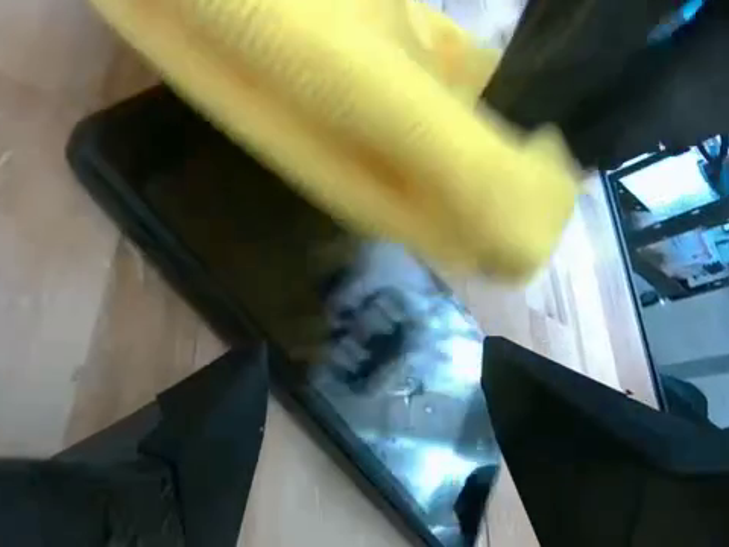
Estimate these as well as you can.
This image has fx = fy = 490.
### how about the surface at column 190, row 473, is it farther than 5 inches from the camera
No.

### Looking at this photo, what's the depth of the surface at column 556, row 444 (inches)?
3.1 inches, roughly.

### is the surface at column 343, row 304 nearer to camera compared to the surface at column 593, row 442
No.

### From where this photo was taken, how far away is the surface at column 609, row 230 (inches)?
I'd estimate 13.8 inches.

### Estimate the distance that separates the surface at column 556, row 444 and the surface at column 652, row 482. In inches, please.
About 0.8 inches apart.

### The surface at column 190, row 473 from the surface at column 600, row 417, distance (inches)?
That's roughly 2.2 inches.

